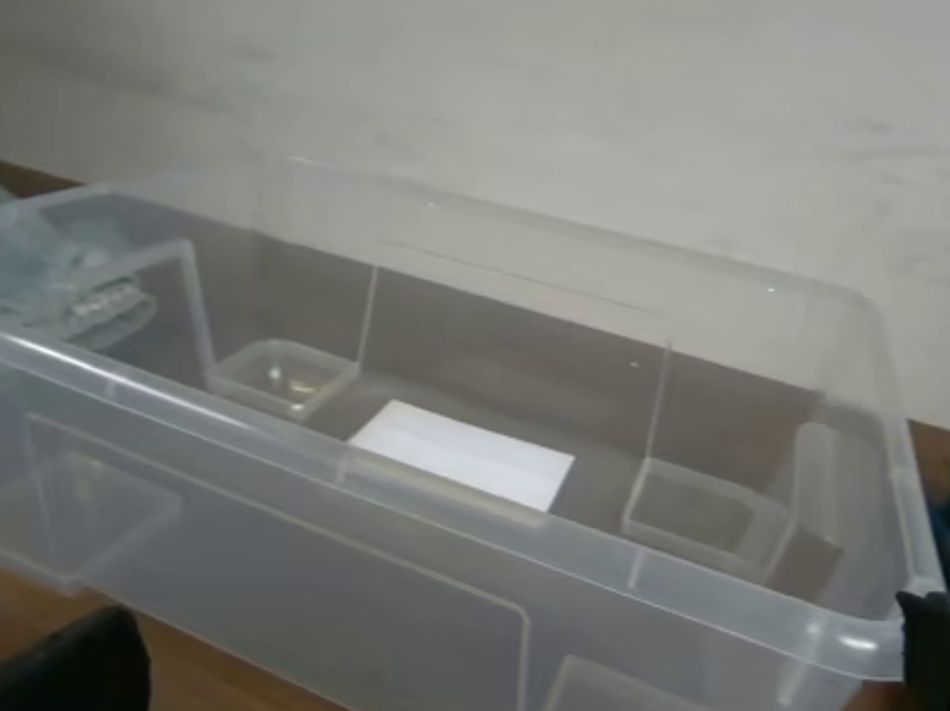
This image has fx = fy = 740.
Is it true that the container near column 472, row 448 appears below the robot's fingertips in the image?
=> no
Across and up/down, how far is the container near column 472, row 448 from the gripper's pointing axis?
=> 0.015m left, 0.152m down
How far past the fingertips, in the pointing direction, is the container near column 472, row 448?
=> about 0.314m
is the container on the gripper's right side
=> no
